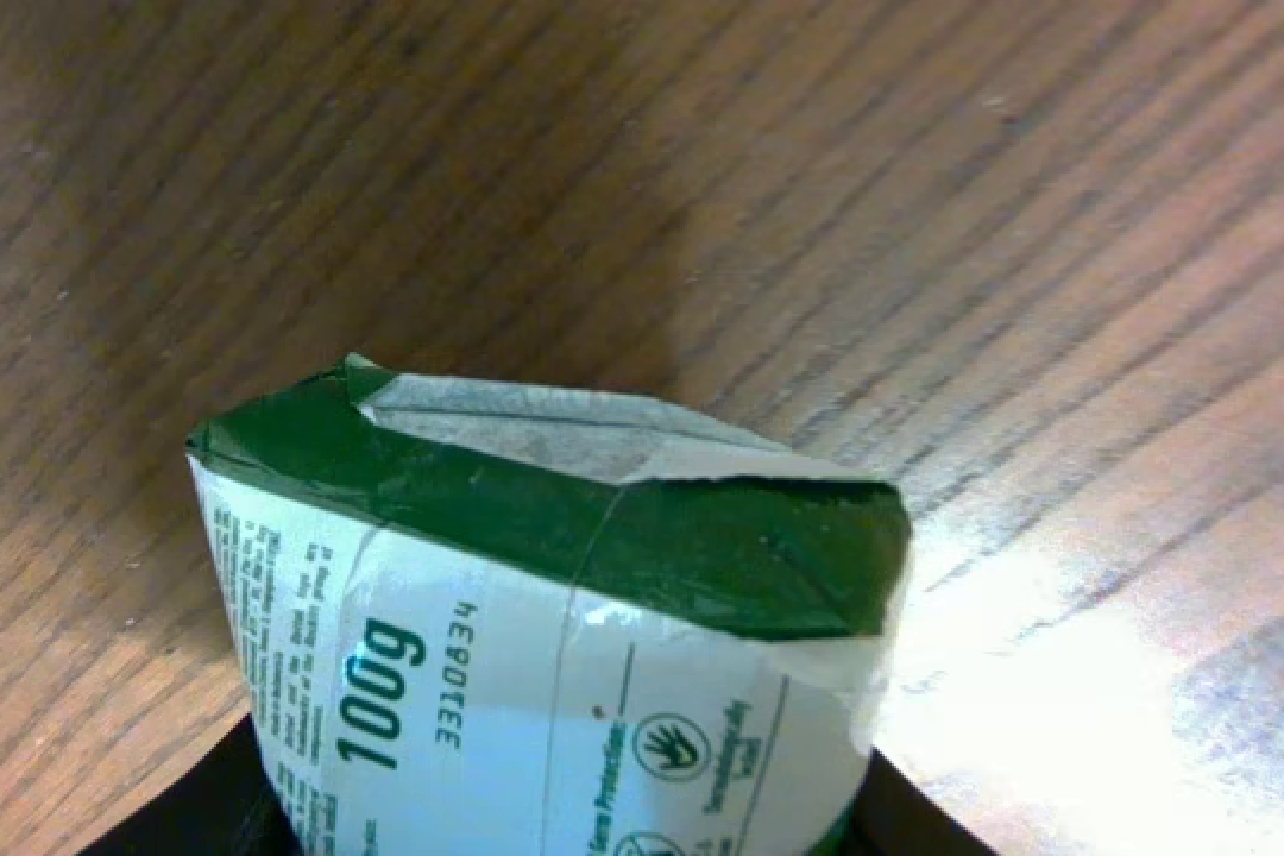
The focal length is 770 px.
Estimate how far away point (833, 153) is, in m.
0.075
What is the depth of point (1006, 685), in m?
0.096
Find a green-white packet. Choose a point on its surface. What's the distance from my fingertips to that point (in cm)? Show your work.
Where the fingertips would meet: at (554, 707), depth: about 9.5 cm
Green-white packet: at (559, 586), depth: about 5.0 cm
Ahead = object depth - fingertip depth = 5.0 - 9.5 = -4.5 cm
Right of the fingertips: about 0.0 cm
Down from the fingertips: about -2.4 cm
Straight-line distance = sqrt(ahead^2 + right^2 + down^2) = sqrt((-4.5)^2 + 0.0^2 + (-2.4)^2) = 5.1 cm
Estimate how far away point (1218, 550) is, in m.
0.088
